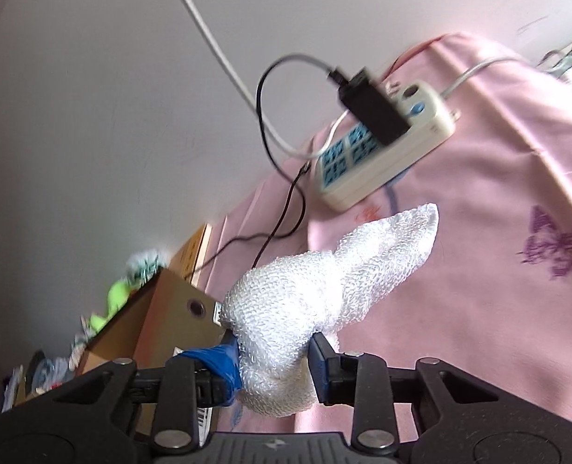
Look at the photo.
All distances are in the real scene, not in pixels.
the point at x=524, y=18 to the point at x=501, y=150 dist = 376 millimetres
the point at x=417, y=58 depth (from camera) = 434 millimetres
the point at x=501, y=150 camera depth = 246 millimetres
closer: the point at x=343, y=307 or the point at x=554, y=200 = The point at x=343, y=307
